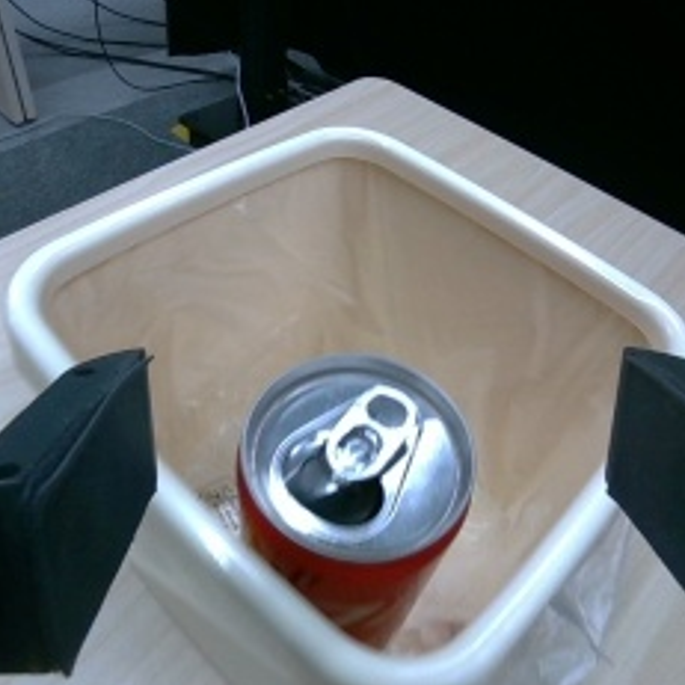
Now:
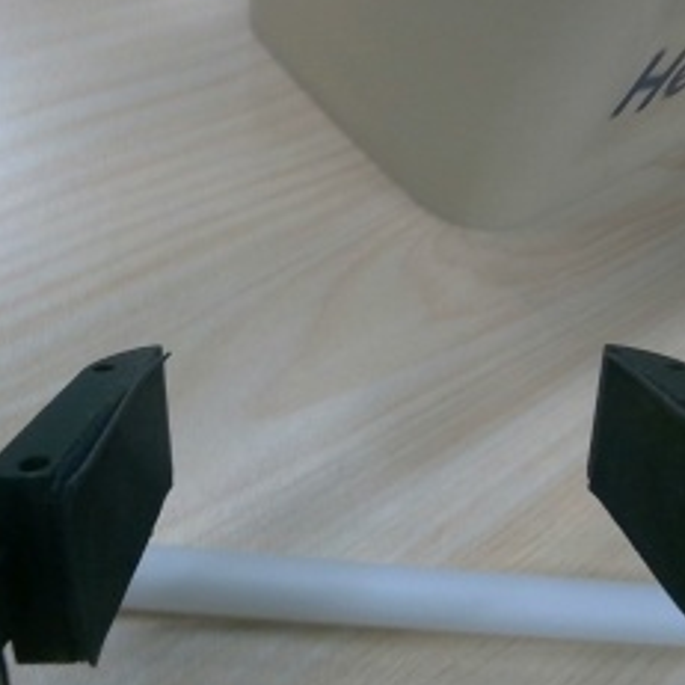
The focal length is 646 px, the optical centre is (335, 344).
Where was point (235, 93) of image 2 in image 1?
[119, 646]
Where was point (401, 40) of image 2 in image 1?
[241, 669]
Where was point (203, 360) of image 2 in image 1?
out of view
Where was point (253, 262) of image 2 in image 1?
out of view
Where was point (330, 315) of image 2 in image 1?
out of view
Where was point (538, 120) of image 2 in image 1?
out of view
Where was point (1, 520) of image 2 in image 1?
on the gripper
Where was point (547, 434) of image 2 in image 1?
out of view
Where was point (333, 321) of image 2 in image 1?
out of view
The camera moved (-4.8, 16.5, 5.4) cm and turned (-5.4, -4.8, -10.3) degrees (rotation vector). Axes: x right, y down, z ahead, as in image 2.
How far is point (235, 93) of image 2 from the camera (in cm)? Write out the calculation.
Same point in image 1: (119, 646)
Lens distortion: small
Corrected for the turn = (119, 646) rotated by (5.4, 4.8, 10.3) degrees = (142, 533)
Parallax in y = 533 - 93 = 440 px
Pixels from centre = 533 - 344 = 189 px
Depth = (focal length · move down - pixels from centre · move ahead) / parallax = (646 · 16.5 - 189 · 5.4) / 440 = (10659 - 1020.6) / 440 = 9638.4 / 440 = 21.9 cm
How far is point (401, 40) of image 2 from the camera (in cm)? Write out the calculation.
Same point in image 1: (241, 669)
Lens distortion: small
Corrected for the turn = (241, 669) rotated by (5.4, 4.8, 10.3) degrees = (250, 577)
Parallax in y = 577 - 40 = 537 px
Pixels from centre = 577 - 344 = 233 px
Depth = (focal length · move down - pixels from centre · move ahead) / parallax = (646 · 16.5 - 233 · 5.4) / 537 = (10659 - 1258.2) / 537 = 9400.8 / 537 = 17.5 cm
